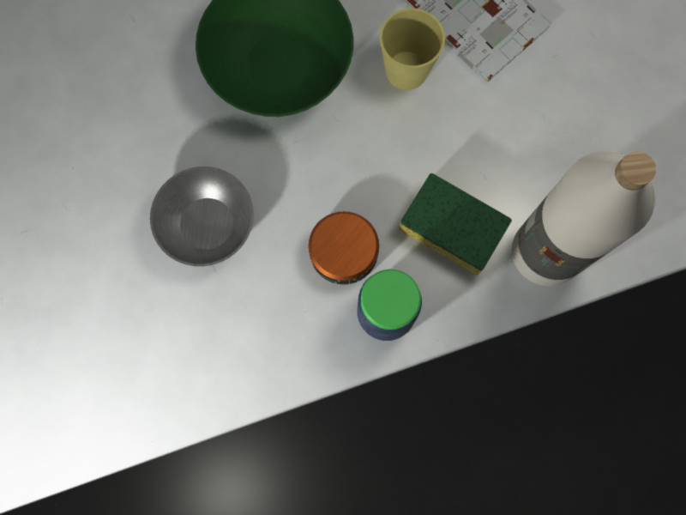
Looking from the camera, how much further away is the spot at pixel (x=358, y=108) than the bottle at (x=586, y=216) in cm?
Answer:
approximately 28.7 centimetres
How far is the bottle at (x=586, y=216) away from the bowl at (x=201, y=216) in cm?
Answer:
approximately 47.3 centimetres
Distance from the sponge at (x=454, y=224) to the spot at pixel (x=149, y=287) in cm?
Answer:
approximately 37.9 centimetres
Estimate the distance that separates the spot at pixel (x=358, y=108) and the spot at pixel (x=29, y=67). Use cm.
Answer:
approximately 43.3 centimetres
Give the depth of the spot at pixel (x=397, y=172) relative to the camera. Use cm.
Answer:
approximately 100.1 centimetres
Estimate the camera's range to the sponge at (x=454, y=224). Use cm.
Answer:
approximately 95.0 centimetres
